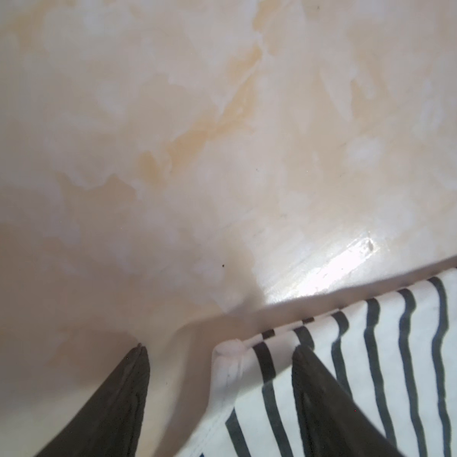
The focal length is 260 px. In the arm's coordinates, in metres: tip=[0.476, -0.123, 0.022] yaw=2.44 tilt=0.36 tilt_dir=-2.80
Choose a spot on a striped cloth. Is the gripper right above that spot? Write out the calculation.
Striped cloth: pixel (453, 356)
Where the gripper would land: (209, 351)
Gap right in the picture ≈ 0.134 m
Gap up in the picture ≈ -0.024 m
Picture right, in the arm's axes = (cos(yaw), sin(yaw)) = (cos(2.44), sin(2.44)) = (-0.764, 0.645)
Picture up, in the arm's axes = (-sin(yaw), cos(yaw)) = (-0.645, -0.764)
Move = gap right × picture right + gap up × picture up = 0.134 × (-0.764, 0.645) + (-0.024) × (-0.645, -0.764) = (-0.087, 0.105) m
Goal = tip + move = (0.476, -0.123) + (-0.087, 0.105) = (0.389, -0.018) m
Distance to move = √((-0.087)² + 0.105²) = 0.136 m
Lined up (within 0.02 m)? 0.136 ≥ 0.02, so no
